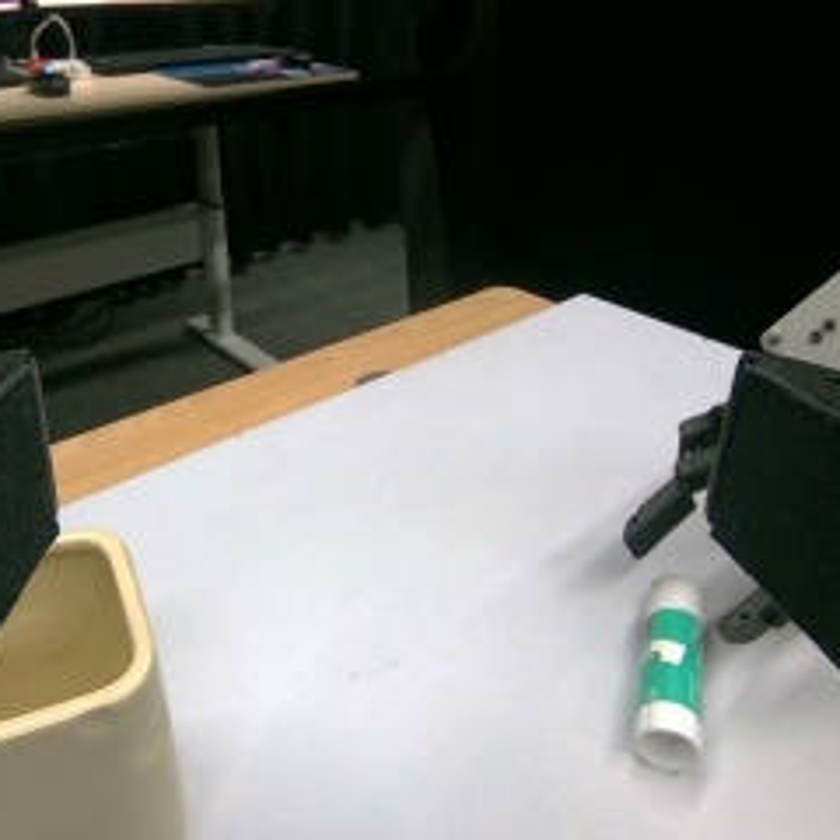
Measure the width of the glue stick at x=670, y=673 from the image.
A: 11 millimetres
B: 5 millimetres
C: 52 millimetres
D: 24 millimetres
D
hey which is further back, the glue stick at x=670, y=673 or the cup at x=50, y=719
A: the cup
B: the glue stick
B
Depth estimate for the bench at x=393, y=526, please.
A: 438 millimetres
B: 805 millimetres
A
